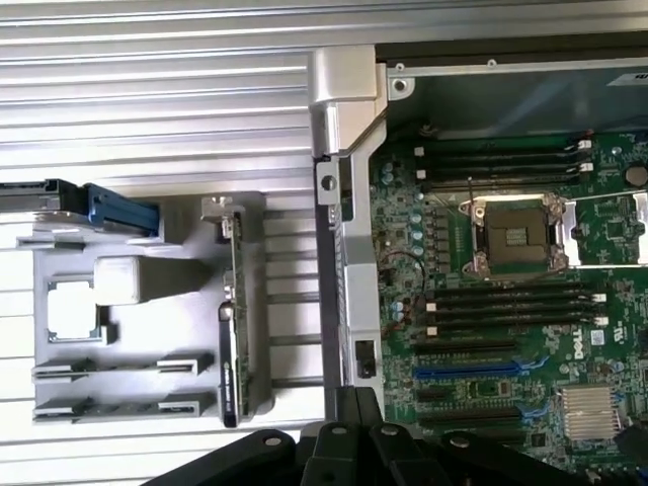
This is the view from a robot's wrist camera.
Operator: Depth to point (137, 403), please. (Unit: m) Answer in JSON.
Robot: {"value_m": 0.364}
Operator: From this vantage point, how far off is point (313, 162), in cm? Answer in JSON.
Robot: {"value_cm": 38.4}
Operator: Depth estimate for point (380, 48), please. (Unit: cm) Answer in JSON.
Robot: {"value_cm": 21.4}
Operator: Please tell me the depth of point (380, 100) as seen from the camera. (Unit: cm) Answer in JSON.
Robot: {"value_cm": 21.6}
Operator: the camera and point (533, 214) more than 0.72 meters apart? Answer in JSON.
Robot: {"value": false}
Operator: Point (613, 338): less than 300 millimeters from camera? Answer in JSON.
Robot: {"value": false}
